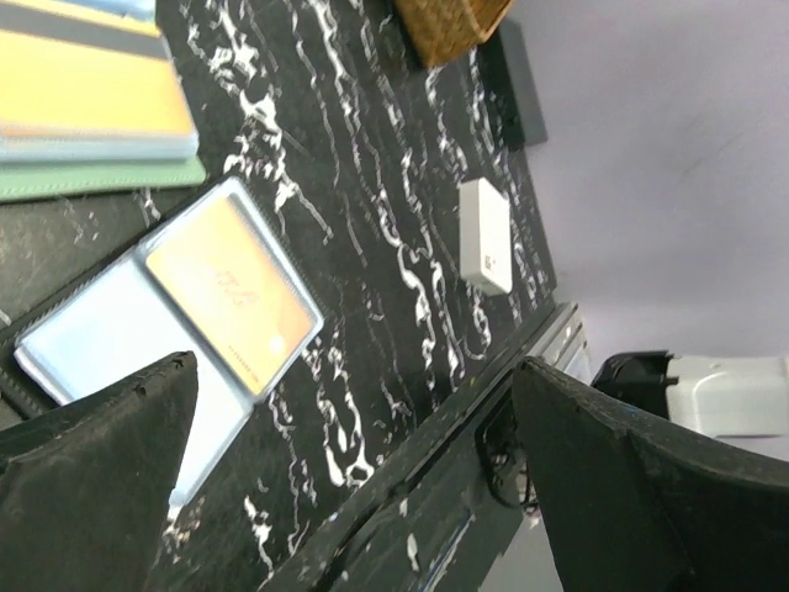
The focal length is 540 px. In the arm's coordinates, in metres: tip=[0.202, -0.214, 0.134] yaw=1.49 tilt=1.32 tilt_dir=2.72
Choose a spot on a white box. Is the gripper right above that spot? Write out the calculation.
White box: pixel (485, 239)
Going straight down, the gripper lands at: (116, 390)
Error right in the image ~ 0.333 m
Error up in the image ~ 0.169 m
Image right, in the arm's axes = (cos(yaw), sin(yaw)) = (cos(1.49), sin(1.49)) = (0.081, 0.997)
Image up, in the arm's axes = (-sin(yaw), cos(yaw)) = (-0.997, 0.081)
Move = error right * image right + error up * image up = 0.333 * (0.081, 0.997) + 0.169 * (-0.997, 0.081) = (-0.142, 0.346) m
Target = tip + move = (0.202, -0.214) + (-0.142, 0.346) = (0.060, 0.132) m
Distance to move = sqrt((-0.142)**2 + 0.346**2) = 0.374 m
Lined up (within 0.02 m)? 0.374 >= 0.02, so no
